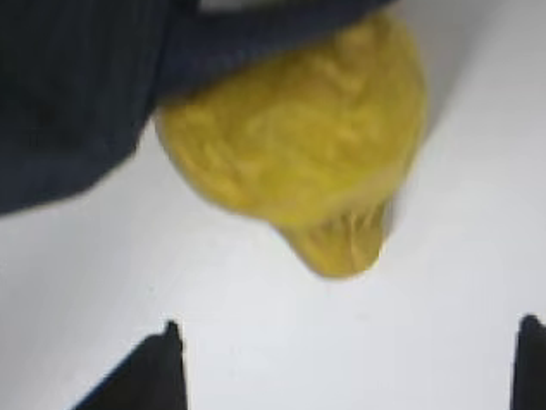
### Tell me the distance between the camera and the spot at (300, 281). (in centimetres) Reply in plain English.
Approximately 31.1 cm.

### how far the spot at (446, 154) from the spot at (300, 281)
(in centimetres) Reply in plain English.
approx 7.1 cm

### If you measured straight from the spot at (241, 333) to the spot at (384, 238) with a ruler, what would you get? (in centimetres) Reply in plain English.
Around 6.5 cm, point to point.

